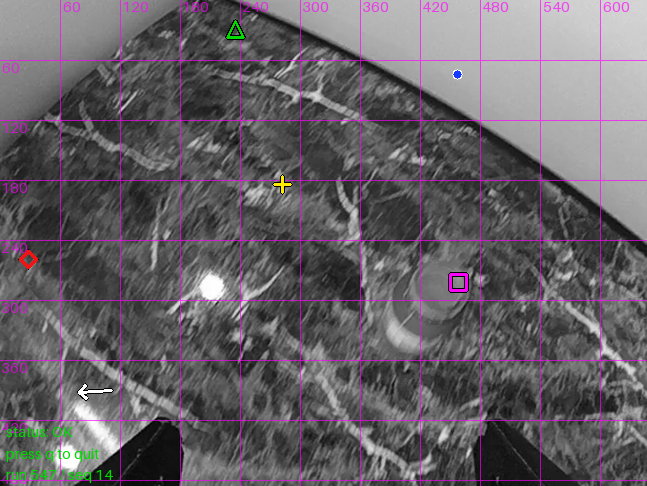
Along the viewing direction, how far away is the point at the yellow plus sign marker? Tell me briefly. Close to 46.8 cm.
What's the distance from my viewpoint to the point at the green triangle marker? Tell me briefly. Approximately 58.6 cm.
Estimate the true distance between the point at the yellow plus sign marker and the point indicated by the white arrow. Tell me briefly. Around 32.8 cm.
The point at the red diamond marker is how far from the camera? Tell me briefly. Estimated at 44.0 cm.
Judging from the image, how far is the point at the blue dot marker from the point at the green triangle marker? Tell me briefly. I'd say 34.9 cm.
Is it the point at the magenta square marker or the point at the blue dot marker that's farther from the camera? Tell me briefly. The point at the blue dot marker lies farther out.
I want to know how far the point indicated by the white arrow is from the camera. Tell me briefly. 37.7 cm, roughly.
